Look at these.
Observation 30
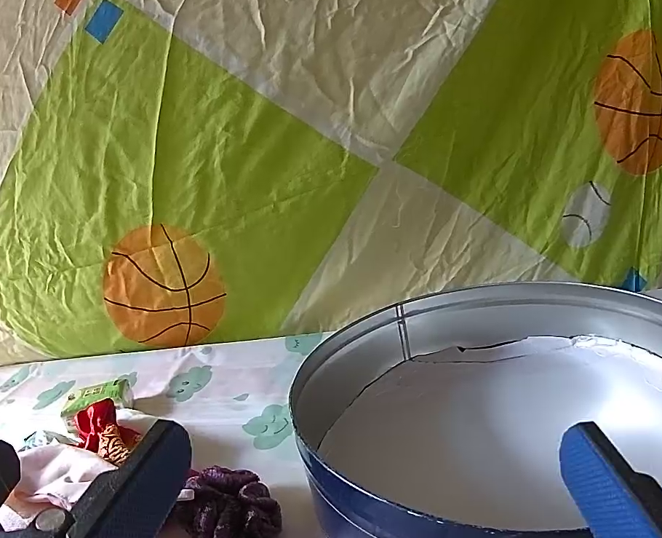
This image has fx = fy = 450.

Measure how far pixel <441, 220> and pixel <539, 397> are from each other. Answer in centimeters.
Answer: roughly 21.5 cm
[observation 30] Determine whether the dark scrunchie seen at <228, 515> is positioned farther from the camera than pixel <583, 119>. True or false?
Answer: false
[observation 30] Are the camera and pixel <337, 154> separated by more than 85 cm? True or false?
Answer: false
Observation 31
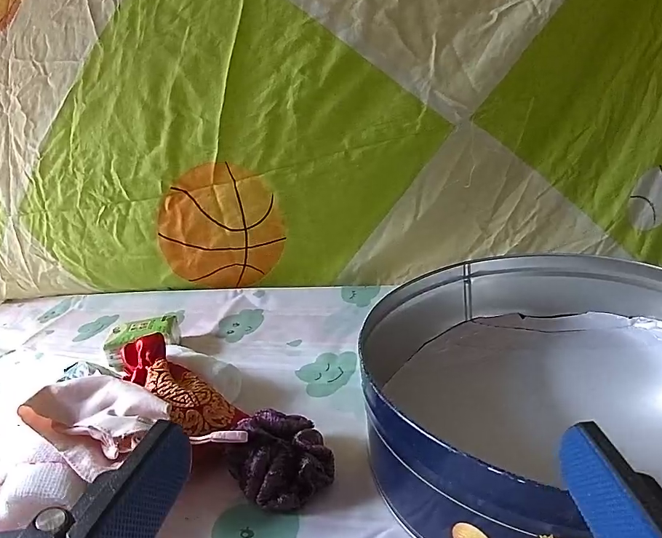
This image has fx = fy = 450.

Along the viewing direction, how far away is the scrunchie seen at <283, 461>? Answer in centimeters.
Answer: roughly 21.3 cm
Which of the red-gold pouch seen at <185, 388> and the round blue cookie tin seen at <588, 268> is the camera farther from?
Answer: the round blue cookie tin
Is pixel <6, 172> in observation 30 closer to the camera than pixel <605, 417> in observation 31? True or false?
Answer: false
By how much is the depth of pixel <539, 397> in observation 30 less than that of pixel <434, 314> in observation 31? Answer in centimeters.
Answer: 4.7 cm
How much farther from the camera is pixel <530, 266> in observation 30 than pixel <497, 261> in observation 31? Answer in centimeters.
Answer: 10.4 cm
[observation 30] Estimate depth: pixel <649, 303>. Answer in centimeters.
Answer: roughly 26.7 cm
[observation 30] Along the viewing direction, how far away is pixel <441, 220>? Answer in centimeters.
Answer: roughly 44.5 cm
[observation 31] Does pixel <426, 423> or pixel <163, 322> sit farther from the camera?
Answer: pixel <163, 322>
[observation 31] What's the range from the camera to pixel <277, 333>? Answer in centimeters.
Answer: roughly 41.1 cm
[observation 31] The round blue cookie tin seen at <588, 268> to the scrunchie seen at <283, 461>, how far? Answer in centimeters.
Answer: roughly 28.1 cm
